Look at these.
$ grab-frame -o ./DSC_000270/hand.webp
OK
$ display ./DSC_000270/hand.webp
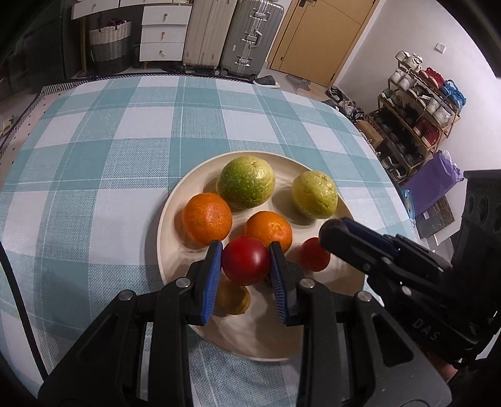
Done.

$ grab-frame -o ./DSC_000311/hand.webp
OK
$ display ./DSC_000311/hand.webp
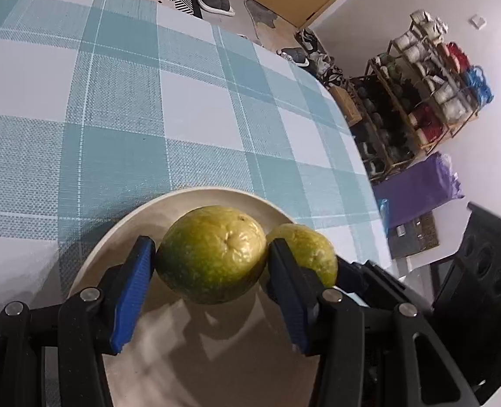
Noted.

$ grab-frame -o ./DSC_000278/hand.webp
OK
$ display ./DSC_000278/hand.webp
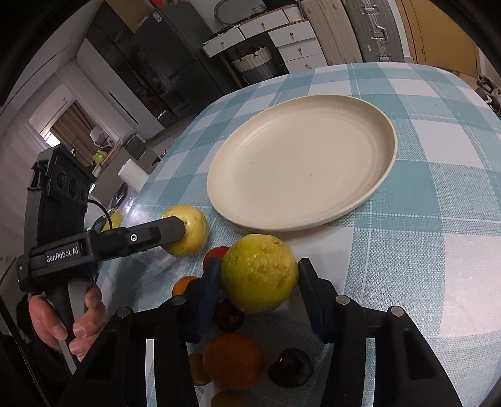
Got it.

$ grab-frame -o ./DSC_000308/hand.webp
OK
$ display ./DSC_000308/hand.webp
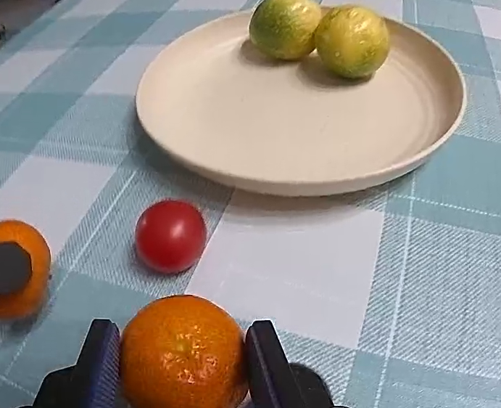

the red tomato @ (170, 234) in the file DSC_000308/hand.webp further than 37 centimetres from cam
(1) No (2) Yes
(1)
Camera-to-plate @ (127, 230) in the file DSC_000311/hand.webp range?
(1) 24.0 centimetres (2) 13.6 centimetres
(2)
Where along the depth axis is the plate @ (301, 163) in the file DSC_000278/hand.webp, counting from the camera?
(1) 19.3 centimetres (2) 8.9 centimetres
(1)
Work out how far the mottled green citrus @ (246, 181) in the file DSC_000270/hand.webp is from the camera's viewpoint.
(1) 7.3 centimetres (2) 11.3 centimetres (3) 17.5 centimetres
(3)
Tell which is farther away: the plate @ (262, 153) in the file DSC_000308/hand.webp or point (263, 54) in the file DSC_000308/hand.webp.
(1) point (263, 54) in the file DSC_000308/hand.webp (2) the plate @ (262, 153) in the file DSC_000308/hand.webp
(1)
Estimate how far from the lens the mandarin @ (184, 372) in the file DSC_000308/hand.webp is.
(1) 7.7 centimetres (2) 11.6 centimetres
(2)
